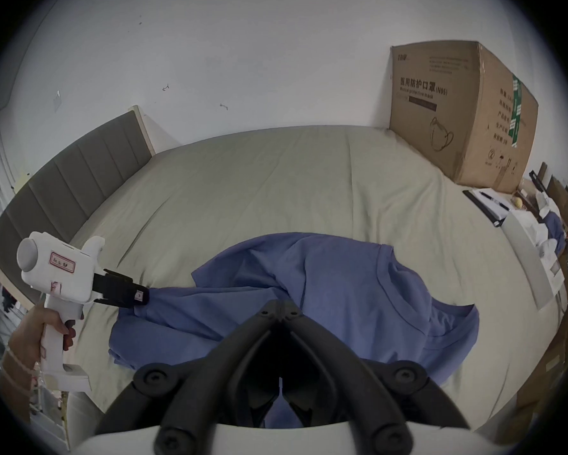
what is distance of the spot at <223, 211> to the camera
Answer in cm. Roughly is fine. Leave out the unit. 39
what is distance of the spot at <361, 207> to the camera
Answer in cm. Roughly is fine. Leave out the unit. 35
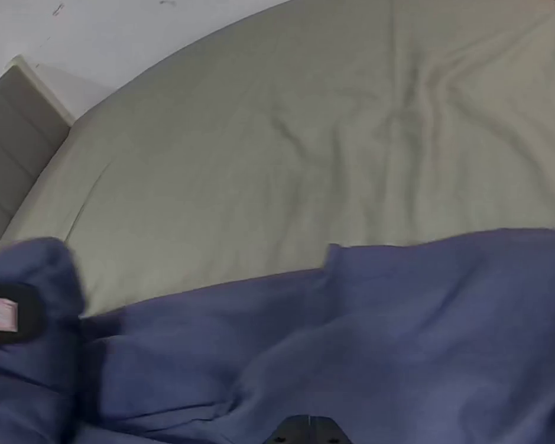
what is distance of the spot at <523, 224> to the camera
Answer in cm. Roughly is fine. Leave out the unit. 19
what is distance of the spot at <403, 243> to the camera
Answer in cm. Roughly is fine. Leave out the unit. 22
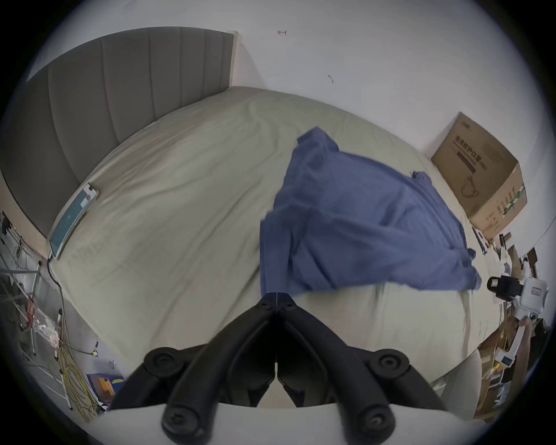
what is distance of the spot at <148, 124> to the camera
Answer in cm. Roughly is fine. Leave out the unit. 36
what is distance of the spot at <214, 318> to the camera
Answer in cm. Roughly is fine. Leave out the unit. 14
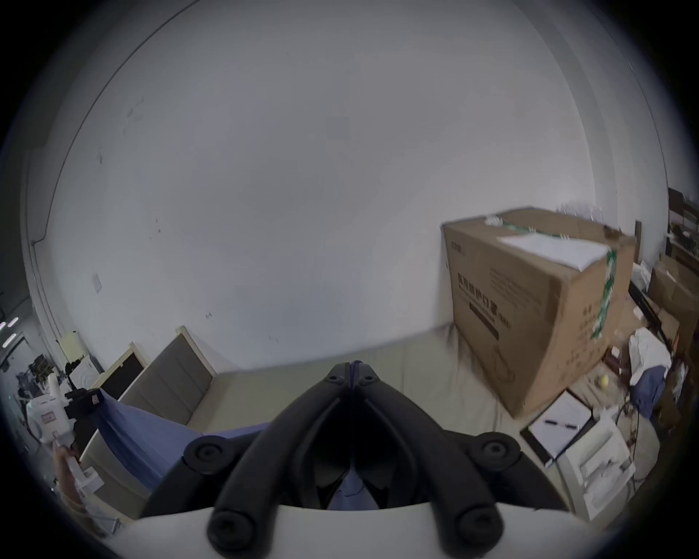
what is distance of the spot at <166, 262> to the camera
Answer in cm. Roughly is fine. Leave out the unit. 85
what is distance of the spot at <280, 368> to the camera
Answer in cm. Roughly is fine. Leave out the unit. 102
